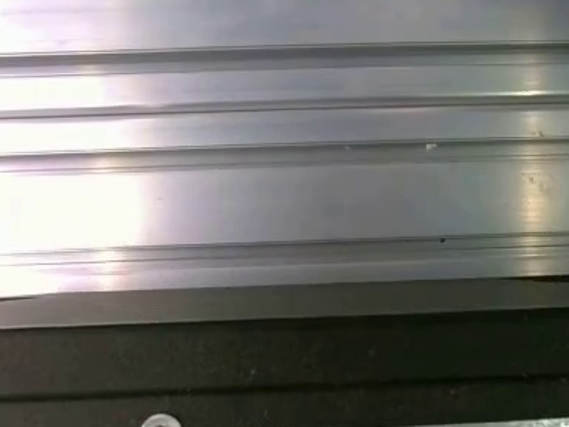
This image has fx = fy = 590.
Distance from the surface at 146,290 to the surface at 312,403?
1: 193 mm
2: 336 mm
1
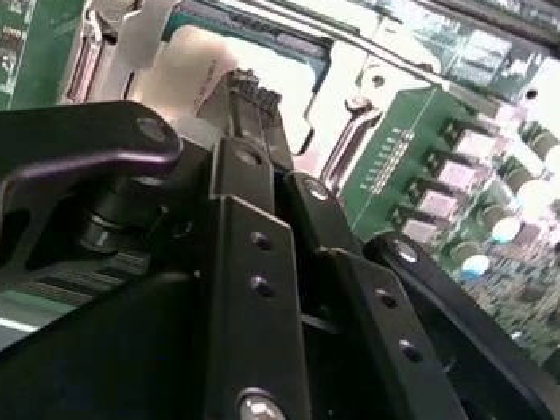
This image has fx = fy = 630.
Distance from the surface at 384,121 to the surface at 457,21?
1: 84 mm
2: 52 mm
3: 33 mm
3
